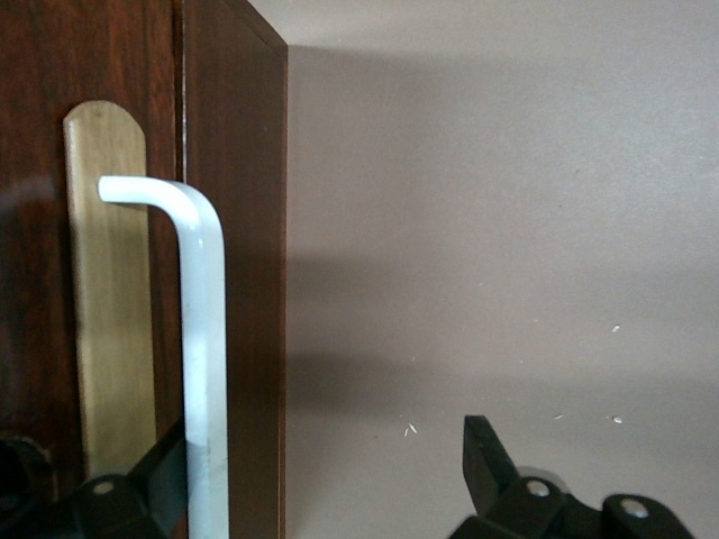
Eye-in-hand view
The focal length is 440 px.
* **the handle near (203, 337) z distance from camera:** 0.119 m.
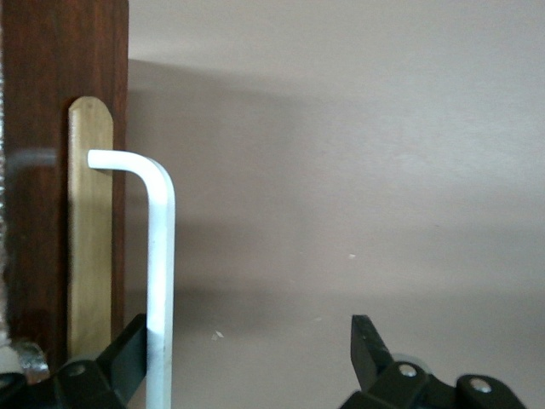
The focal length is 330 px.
* **the white handle near (161, 256) z distance from camera:** 0.127 m.
